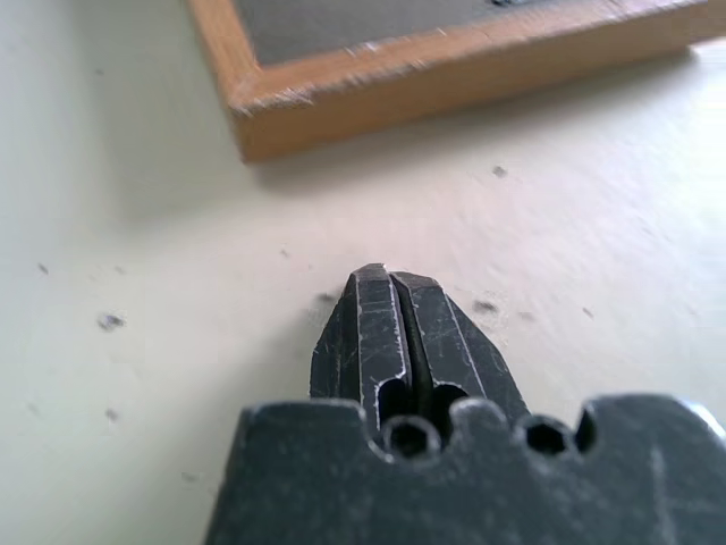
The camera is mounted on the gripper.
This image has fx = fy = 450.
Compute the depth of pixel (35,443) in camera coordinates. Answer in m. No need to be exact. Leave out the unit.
0.09
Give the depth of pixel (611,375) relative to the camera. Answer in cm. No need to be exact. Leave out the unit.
10
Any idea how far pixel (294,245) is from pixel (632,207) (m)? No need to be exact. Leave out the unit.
0.10
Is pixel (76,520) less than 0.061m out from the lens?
no
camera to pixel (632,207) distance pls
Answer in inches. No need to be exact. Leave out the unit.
5
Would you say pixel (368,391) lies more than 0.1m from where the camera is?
no
